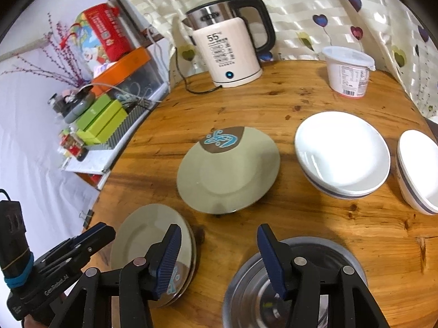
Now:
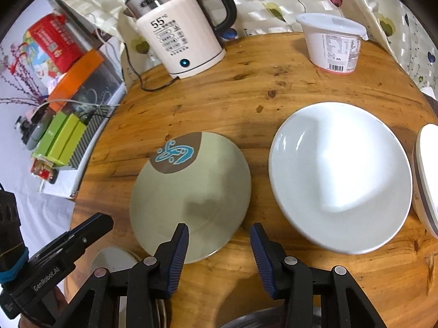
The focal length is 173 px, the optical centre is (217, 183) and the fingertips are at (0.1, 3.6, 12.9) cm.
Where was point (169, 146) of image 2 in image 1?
[217, 134]
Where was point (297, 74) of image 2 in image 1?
[318, 96]
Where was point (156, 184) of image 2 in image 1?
[202, 160]
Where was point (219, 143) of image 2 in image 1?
[258, 135]
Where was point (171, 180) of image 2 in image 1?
[215, 158]
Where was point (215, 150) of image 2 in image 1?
[254, 140]
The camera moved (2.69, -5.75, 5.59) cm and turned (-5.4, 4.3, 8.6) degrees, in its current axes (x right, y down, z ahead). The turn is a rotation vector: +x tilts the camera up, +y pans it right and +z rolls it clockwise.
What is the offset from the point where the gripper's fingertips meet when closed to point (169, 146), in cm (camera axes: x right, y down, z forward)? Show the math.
In image 1: (217, 134)
Lens distortion: small
With the camera's turn undone = (217, 134) rotated by (5.4, -4.3, -8.6) degrees = (195, 117)
Parallax in y = 117 - 146 = -29 px
Pixels from centre = 117 - 183 = -66 px
Depth = (focal length * move down - pixels from centre * move ahead) / parallax = (173 * (-5.75) - (-66) * 5.59) / (-29) = (-994.75 - (-368.94)) / (-29) = -625.81 / (-29) = 21.6 cm
Right of the camera: about -6.3 cm
Down from the camera: about -4.7 cm
From the fingertips = (right, down, depth) - fingertips = (-6.3, -4.7, 21.6) - (0.1, 3.6, 12.9) = (-6.4, -8.3, 8.7) cm
Between the fingers? no
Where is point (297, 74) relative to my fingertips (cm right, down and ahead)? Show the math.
In image 1: (318, 96)
Lens distortion: too large to triangulate
Depth: about 21.2 cm
Right of the camera: about 12.7 cm
Down from the camera: about -17.1 cm
From the fingertips = (right, down, depth) - fingertips = (12.7, -17.1, 21.2) - (0.1, 3.6, 12.9) = (12.6, -20.7, 8.3) cm
Between the fingers? no
